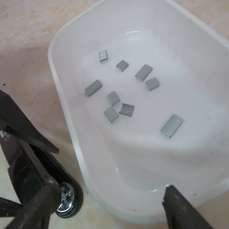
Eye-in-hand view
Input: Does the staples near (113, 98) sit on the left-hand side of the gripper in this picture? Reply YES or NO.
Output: NO
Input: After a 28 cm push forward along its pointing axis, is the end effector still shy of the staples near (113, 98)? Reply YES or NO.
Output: NO
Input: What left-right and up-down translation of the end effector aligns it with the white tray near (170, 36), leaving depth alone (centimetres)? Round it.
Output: 9 right, then 7 up
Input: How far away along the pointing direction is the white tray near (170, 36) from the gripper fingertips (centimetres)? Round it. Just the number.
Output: 16
